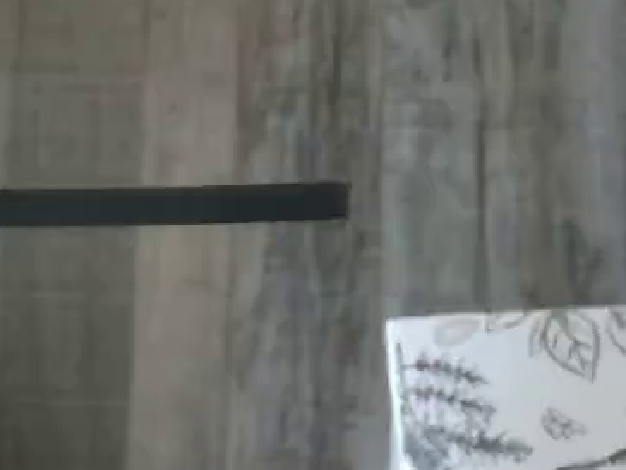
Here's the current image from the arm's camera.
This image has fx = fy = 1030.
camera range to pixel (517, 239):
48.0 centimeters
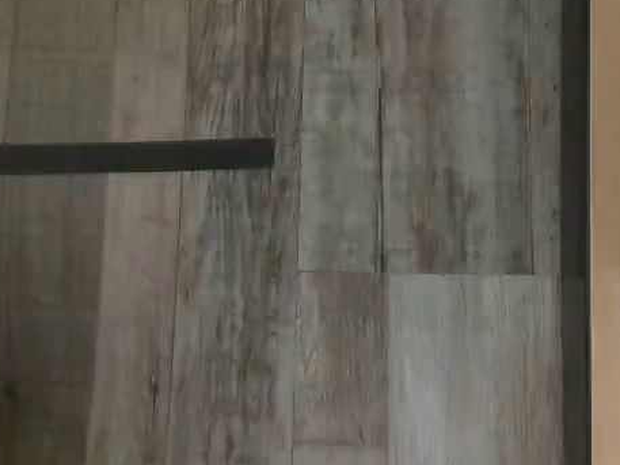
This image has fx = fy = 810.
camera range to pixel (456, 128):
47.6 centimeters
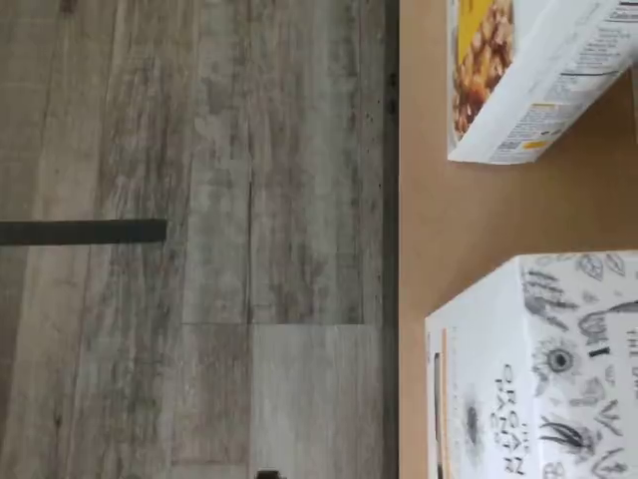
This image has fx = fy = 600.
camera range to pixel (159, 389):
43.3 centimeters
